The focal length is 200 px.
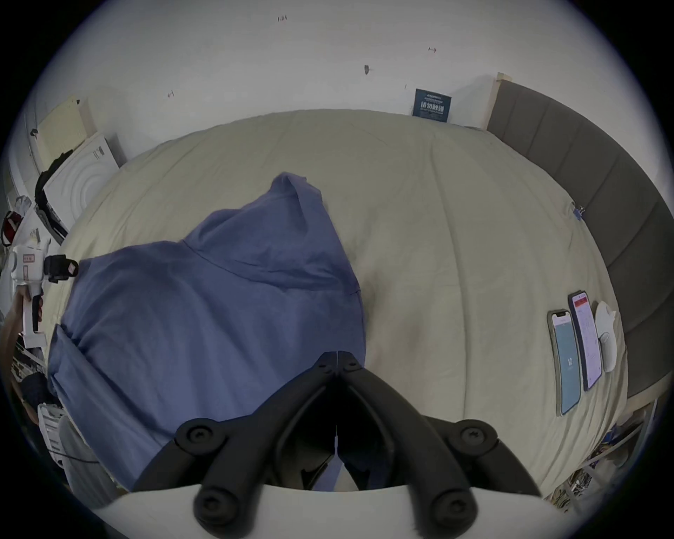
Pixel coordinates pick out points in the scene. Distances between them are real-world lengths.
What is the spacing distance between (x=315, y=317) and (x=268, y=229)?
105 millimetres

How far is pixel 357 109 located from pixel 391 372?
2.850 ft

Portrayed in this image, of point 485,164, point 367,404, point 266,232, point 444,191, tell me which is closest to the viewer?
point 367,404

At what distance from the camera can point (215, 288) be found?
0.588ft

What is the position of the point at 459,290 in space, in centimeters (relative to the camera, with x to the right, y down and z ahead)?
(12.9, 2.2, 18.4)

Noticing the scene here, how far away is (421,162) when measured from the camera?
326 millimetres

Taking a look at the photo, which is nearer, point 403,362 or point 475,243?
point 403,362

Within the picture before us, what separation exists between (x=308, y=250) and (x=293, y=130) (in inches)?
17.63

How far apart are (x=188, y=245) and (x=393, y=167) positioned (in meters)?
0.34

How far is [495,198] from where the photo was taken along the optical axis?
0.27m

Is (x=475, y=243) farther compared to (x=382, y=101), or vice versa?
(x=382, y=101)

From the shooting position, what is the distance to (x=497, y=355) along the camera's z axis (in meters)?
0.14

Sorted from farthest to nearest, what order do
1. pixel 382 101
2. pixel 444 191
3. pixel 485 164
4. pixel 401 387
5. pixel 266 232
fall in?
1. pixel 382 101
2. pixel 485 164
3. pixel 444 191
4. pixel 266 232
5. pixel 401 387

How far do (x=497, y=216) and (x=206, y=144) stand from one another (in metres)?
0.77

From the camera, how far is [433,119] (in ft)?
2.24

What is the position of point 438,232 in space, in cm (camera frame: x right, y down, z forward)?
(12.6, -4.6, 22.6)

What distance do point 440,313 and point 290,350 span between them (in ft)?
0.46

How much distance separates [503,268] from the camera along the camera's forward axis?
0.646ft

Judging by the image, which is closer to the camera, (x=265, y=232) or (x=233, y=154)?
(x=265, y=232)

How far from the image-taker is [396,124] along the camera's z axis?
476 mm

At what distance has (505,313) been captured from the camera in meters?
0.17

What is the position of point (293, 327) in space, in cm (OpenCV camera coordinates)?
(-3.7, 4.9, 16.2)

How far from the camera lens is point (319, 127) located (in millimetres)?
449
